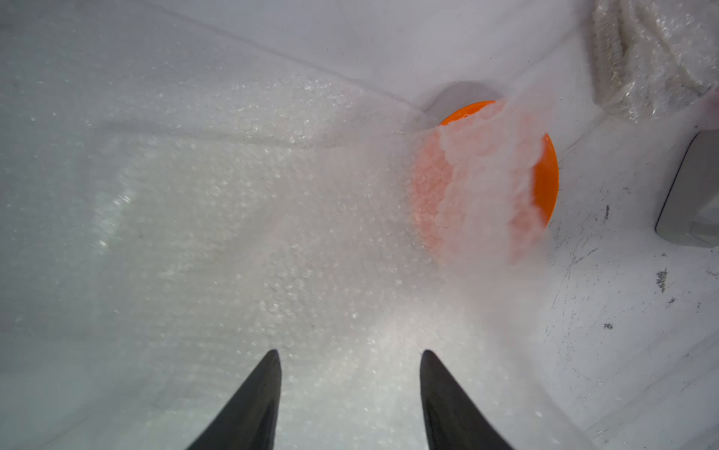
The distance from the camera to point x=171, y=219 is 23.4 cm.
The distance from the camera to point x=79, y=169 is 22.1 cm.
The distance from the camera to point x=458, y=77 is 24.6 cm.
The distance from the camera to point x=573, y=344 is 29.6 cm.
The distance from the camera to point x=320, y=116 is 23.8 cm.
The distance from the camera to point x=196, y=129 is 22.8 cm.
